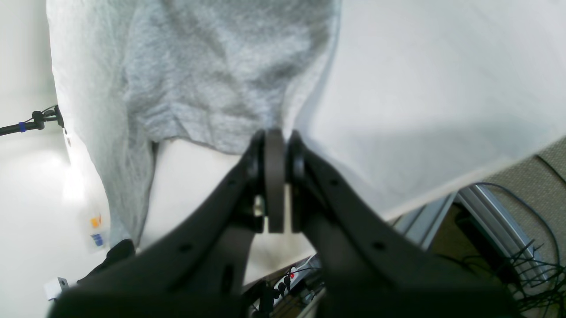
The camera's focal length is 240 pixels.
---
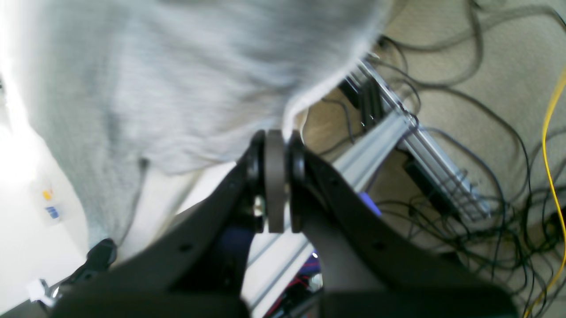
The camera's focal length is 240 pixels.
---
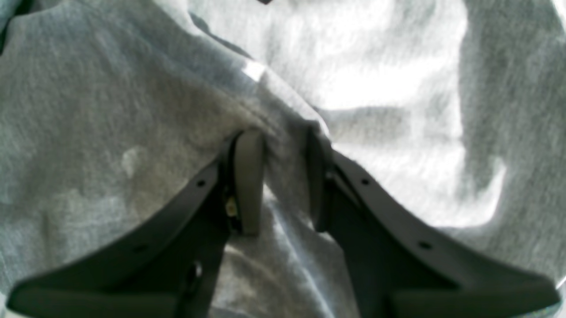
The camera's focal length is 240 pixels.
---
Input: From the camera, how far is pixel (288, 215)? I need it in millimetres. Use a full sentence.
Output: Relative to the camera, pixel (288, 215) sits at a depth of 109 mm.
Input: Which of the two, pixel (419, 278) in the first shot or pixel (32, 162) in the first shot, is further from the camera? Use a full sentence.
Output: For pixel (419, 278) in the first shot versus pixel (32, 162) in the first shot, the deeper object is pixel (32, 162) in the first shot.
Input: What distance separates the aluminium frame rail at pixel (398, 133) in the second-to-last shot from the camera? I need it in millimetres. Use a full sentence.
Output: From where the picture was taken, the aluminium frame rail at pixel (398, 133) in the second-to-last shot is about 648 mm away.
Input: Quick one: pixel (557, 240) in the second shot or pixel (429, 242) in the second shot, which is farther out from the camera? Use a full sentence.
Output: Out of pixel (429, 242) in the second shot and pixel (557, 240) in the second shot, the one further from the camera is pixel (429, 242) in the second shot.
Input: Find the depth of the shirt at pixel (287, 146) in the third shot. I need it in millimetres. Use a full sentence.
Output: The picture puts the shirt at pixel (287, 146) in the third shot at a depth of 105 mm.
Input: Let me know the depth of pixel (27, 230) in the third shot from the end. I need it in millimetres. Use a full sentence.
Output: The estimated depth of pixel (27, 230) in the third shot from the end from the camera is 889 mm.
